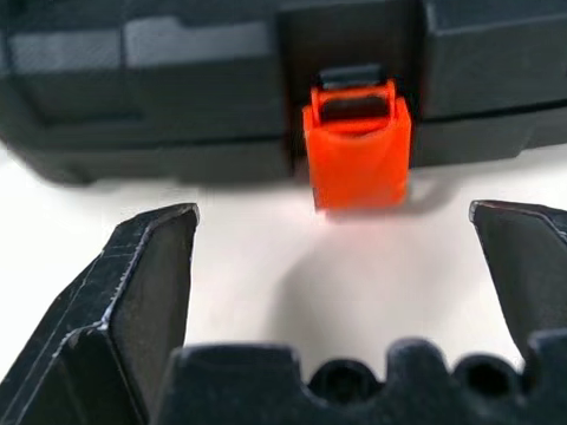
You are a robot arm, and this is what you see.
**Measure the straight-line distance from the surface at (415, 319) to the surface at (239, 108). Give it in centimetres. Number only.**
7.5

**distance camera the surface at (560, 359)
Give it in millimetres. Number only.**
48

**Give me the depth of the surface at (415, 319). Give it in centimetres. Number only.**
12.5

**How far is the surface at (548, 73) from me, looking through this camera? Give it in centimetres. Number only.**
12.4

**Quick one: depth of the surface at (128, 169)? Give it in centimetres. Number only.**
15.5

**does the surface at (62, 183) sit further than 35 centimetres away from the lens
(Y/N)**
N

